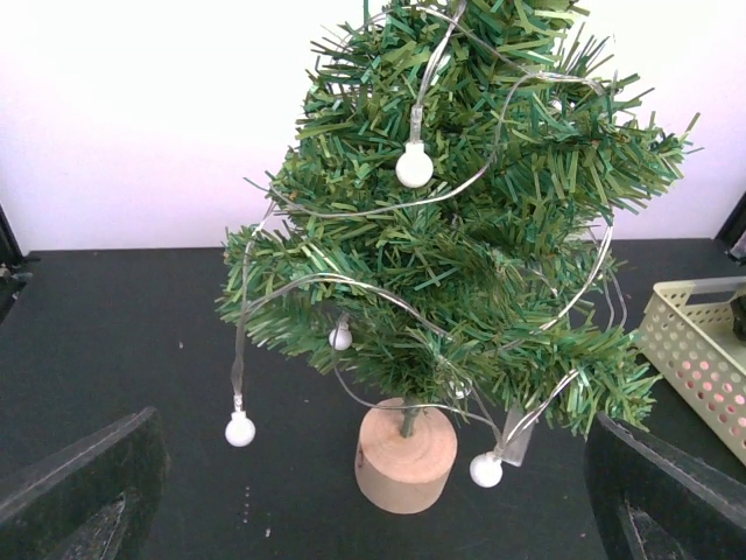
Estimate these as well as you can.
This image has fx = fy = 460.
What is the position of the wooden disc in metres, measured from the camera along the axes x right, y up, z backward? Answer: (0.020, -0.145, -0.351)
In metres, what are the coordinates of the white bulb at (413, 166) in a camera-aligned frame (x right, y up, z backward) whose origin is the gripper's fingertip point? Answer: (0.015, 0.081, -0.090)
